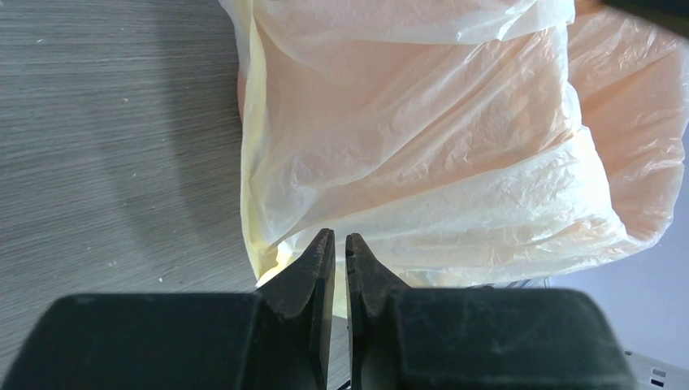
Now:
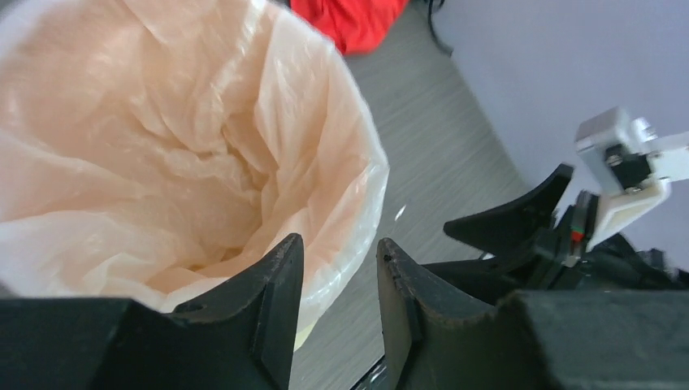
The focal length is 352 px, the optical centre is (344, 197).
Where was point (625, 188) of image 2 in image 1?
moved
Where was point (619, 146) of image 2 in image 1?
moved
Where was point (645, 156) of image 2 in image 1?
moved
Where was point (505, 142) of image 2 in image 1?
hidden
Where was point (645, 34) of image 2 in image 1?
out of view
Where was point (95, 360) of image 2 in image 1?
on the gripper
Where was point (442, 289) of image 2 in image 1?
on the gripper
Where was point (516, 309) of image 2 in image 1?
on the gripper
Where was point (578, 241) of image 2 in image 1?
moved
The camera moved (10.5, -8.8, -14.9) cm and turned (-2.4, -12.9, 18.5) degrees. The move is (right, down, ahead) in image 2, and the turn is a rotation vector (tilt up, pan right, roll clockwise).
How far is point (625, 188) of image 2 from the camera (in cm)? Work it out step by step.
Match in image 1: it moved, so can't triangulate
Depth by eye ≈ 19.2 cm
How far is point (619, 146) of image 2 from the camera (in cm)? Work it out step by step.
Match in image 1: it moved, so can't triangulate
Depth by eye ≈ 18.3 cm
